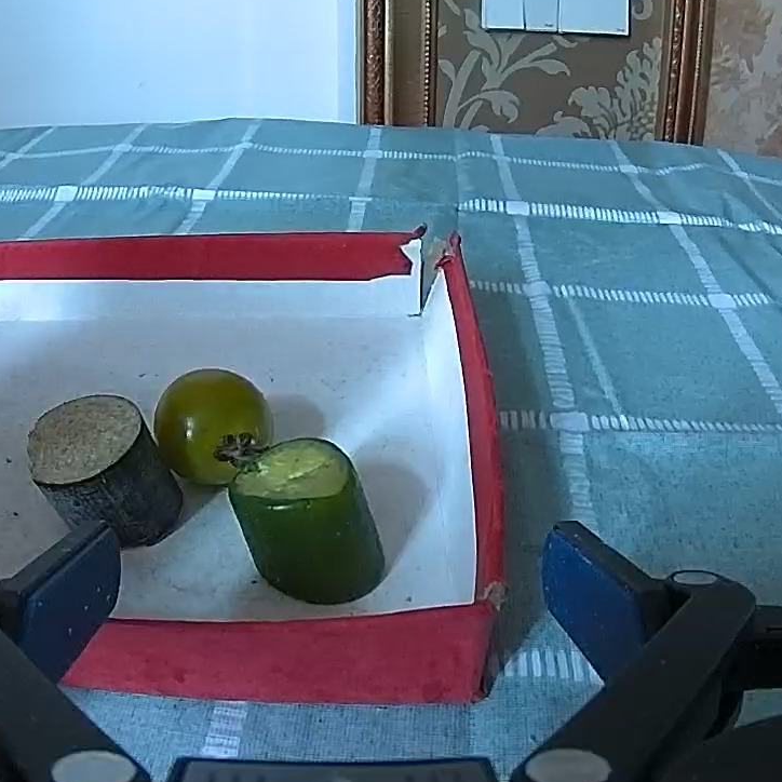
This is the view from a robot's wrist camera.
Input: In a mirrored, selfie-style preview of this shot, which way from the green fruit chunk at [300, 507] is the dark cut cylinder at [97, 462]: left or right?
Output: right
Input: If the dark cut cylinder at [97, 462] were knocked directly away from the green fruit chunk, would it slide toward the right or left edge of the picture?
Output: left
